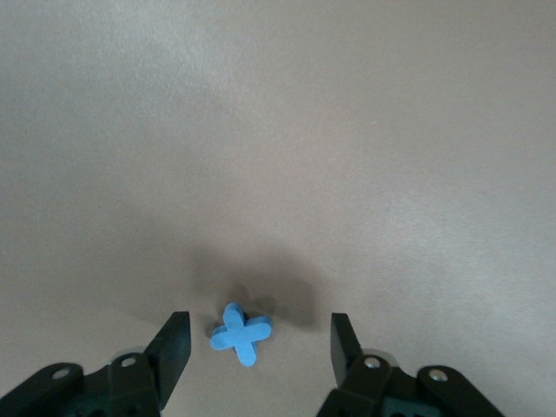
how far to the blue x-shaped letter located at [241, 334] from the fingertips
1.1 centimeters.
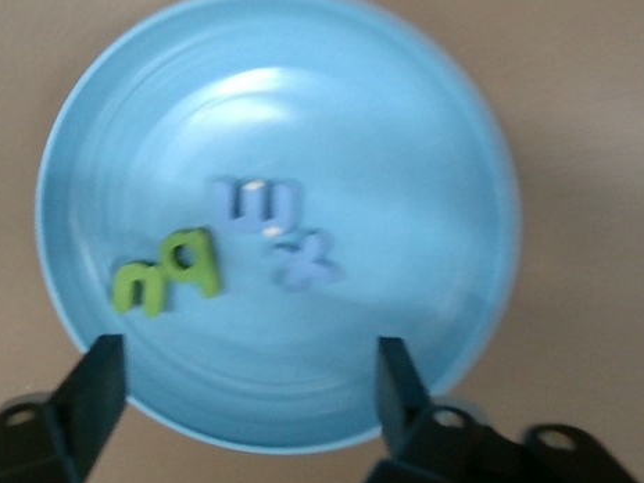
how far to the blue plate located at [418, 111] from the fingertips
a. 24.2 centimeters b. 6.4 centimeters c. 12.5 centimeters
c
